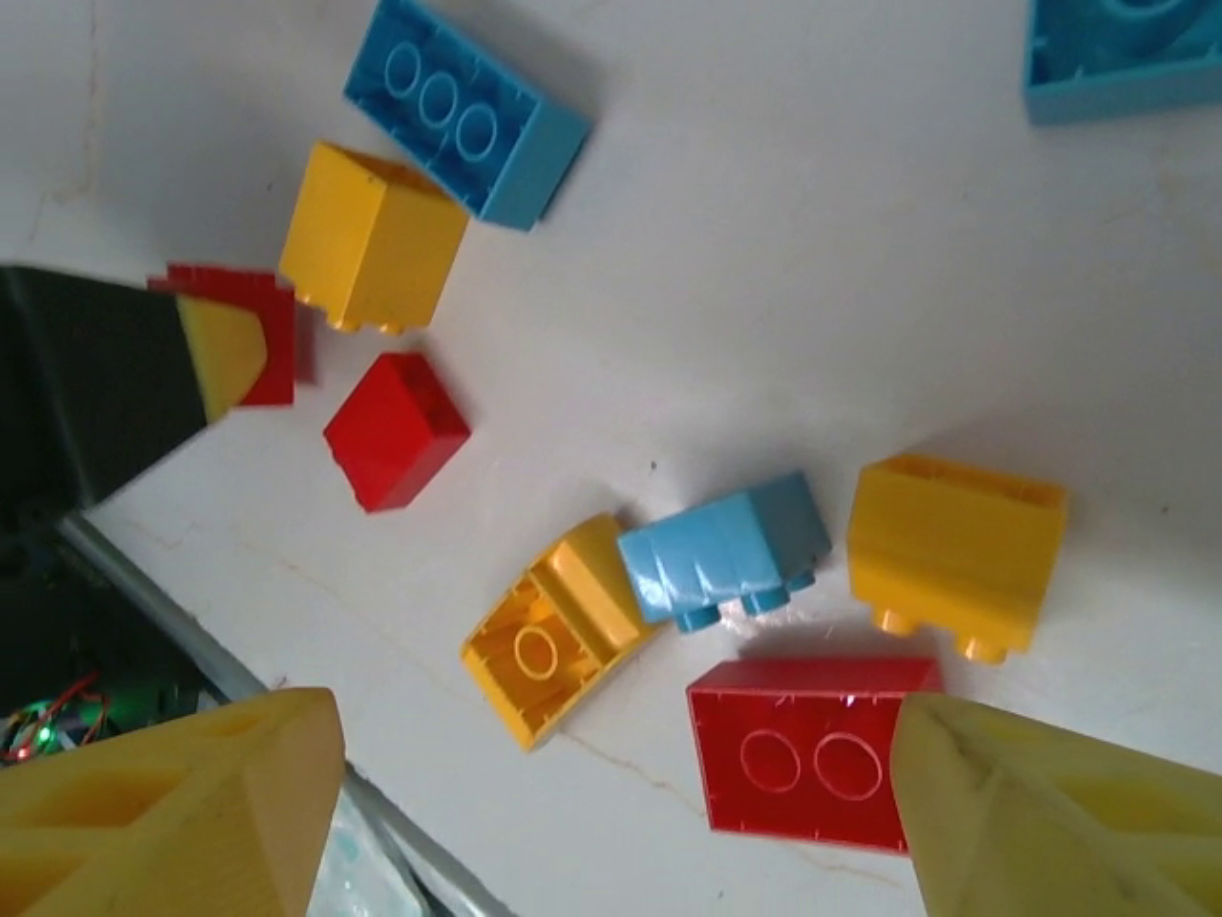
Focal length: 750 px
Input: Shifting the yellow hollow lego at (951, 543) which way, right or left in the camera view, would widen the horizontal gap between it and the light blue lego at (489, 138)?
Output: right
Input: Viewing this image upside down (turned, not mirrored), which side of the light blue lego at (489, 138) is the small blue lego at (749, 545) on, right or left?
Output: left
Input: Is it untrue that the small blue lego at (749, 545) is not left of the yellow hollow lego at (951, 543)?
Output: yes
Input: With y pointing up, when moving the mouse from the red lego at (795, 734) to the yellow hollow lego at (951, 543), is the vertical offset negative or positive?
Output: positive
